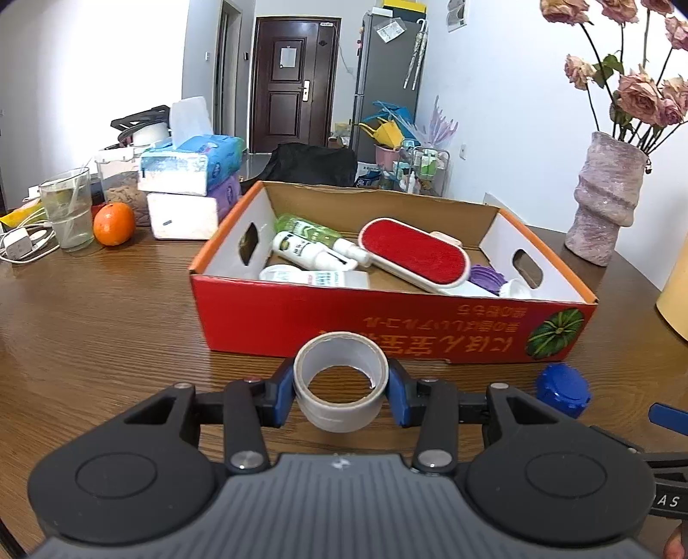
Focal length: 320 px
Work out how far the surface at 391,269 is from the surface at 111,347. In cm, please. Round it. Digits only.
29

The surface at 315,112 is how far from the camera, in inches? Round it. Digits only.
159

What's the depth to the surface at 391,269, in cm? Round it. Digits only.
34

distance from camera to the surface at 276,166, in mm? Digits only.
1611

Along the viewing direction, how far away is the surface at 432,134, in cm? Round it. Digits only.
215

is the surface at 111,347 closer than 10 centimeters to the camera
nope

